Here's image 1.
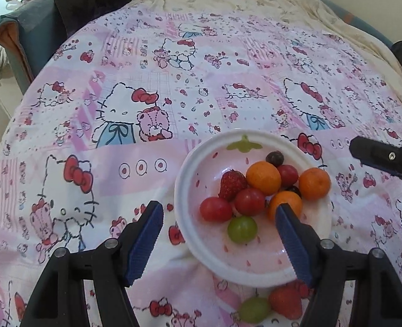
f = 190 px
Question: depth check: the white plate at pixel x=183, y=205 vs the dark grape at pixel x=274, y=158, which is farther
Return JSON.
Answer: {"answer": "dark grape"}

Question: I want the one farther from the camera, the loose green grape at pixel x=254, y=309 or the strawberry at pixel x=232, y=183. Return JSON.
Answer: {"answer": "strawberry"}

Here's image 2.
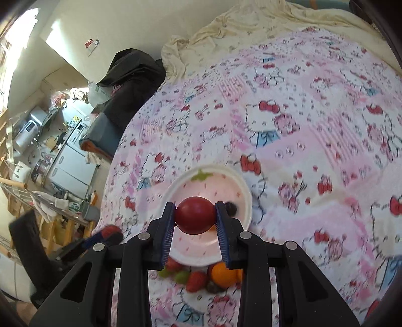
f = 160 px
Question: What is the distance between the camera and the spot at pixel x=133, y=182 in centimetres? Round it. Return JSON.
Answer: {"answer_cm": 43}

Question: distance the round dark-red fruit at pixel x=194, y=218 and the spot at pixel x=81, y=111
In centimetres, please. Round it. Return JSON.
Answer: {"answer_cm": 326}

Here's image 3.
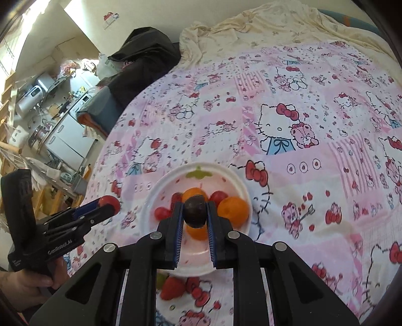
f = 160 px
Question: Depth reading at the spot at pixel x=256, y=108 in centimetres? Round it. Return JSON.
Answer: {"answer_cm": 31}

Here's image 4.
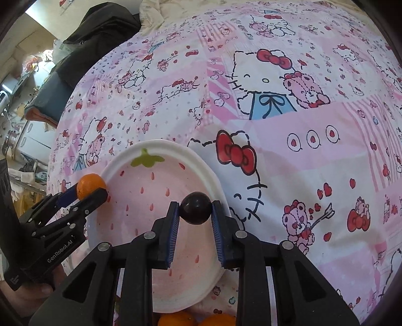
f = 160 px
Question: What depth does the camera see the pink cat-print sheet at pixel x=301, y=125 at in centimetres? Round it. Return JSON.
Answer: {"answer_cm": 12}

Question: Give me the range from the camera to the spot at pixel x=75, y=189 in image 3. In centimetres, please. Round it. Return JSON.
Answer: {"answer_cm": 124}

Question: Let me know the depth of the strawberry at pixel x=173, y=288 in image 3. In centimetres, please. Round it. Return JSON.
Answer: {"answer_cm": 17}

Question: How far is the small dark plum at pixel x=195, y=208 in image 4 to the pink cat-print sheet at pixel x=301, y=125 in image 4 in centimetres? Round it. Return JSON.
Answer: {"answer_cm": 12}

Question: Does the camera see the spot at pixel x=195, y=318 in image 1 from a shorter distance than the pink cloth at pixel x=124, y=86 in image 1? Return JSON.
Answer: {"answer": true}

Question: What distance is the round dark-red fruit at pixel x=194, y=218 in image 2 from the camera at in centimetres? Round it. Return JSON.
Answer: {"answer_cm": 11}

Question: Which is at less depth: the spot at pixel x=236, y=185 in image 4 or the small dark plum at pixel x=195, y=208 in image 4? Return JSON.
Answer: {"answer": "small dark plum at pixel x=195, y=208 in image 4"}

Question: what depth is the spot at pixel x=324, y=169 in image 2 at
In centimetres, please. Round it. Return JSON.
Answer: {"answer_cm": 18}

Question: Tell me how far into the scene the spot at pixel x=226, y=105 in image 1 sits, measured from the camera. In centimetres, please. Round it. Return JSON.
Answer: {"answer_cm": 28}

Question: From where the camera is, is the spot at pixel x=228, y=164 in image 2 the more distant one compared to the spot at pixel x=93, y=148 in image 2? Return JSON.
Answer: {"answer": false}

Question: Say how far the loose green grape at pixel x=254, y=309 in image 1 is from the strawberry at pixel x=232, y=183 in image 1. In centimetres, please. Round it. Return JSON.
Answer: {"answer_cm": 14}

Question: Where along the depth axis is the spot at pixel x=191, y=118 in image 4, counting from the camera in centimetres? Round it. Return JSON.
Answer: {"answer_cm": 17}

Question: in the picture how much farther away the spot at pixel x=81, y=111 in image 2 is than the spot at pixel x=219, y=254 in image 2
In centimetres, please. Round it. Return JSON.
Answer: {"answer_cm": 204}

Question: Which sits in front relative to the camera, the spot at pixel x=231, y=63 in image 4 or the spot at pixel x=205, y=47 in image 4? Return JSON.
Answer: {"answer": "spot at pixel x=231, y=63 in image 4"}

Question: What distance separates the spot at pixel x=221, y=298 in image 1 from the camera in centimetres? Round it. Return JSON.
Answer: {"answer_cm": 16}

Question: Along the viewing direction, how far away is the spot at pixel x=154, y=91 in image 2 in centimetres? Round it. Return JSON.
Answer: {"answer_cm": 101}

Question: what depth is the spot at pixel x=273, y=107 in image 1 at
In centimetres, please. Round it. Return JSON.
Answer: {"answer_cm": 29}

